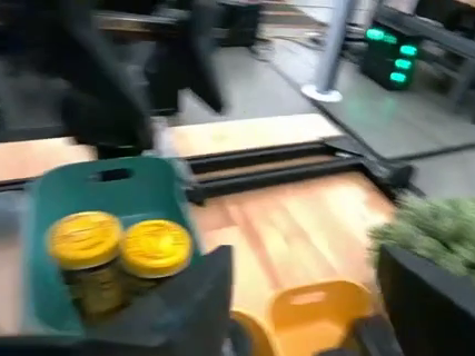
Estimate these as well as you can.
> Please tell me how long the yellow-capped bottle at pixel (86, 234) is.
about 8.6 cm
